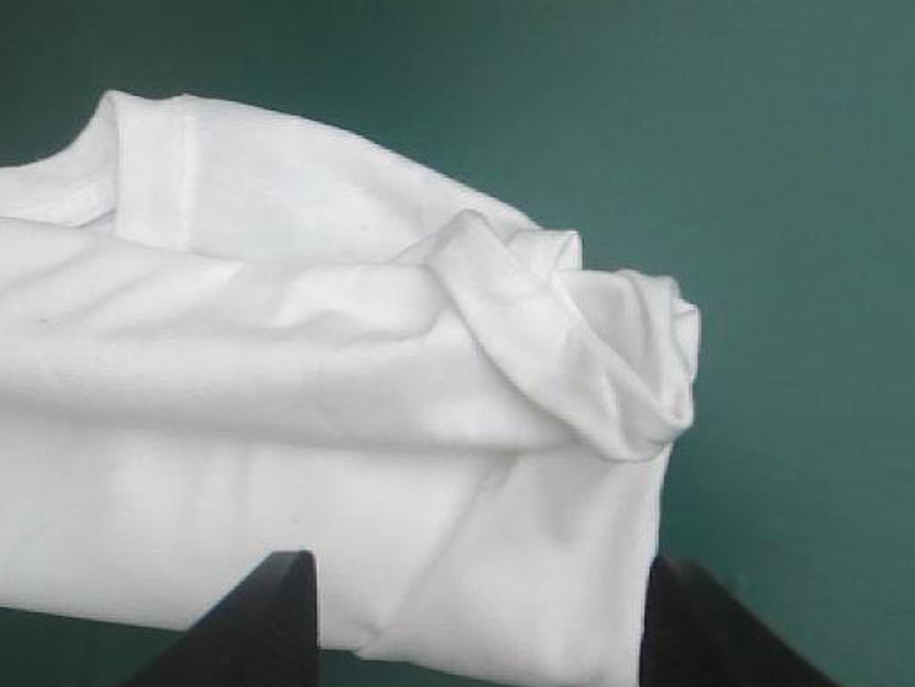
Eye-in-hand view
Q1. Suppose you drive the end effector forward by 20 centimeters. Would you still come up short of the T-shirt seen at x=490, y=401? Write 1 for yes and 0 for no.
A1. 0

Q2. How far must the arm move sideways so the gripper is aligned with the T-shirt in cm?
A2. right: 0.4

